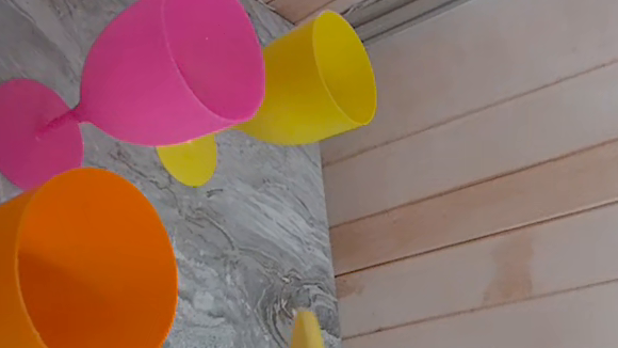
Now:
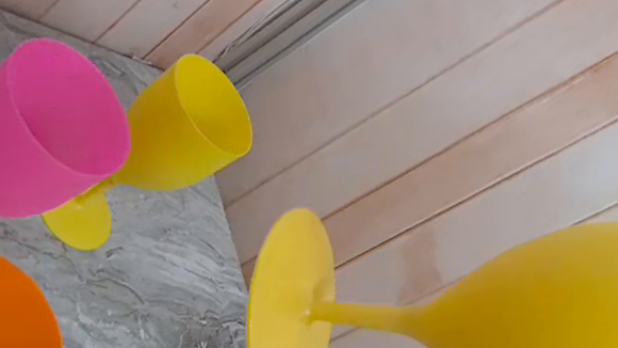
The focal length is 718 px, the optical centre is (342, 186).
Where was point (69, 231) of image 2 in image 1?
[178, 164]
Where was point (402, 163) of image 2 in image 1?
[511, 161]
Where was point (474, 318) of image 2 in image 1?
moved
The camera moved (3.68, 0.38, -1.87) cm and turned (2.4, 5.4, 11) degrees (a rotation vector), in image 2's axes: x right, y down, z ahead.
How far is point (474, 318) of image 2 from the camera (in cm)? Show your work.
Same point in image 1: it moved, so can't triangulate
Estimated depth ≈ 23.8 cm
